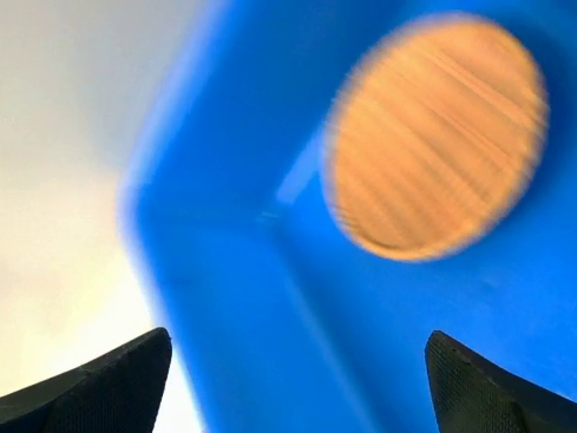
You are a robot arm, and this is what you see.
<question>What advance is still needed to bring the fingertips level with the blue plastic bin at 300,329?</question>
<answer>Estimated 15.8 cm.</answer>
